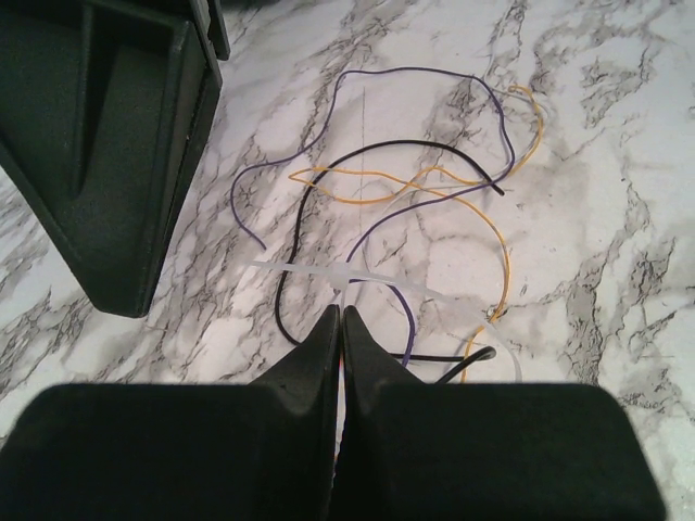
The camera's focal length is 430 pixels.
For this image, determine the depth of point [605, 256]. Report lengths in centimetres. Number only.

22.7

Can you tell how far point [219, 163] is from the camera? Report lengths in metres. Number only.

0.348

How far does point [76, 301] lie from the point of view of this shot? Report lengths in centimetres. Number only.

30.4

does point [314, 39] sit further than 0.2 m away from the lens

Yes.

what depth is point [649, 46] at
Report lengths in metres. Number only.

0.302

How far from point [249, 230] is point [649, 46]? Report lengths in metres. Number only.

0.316

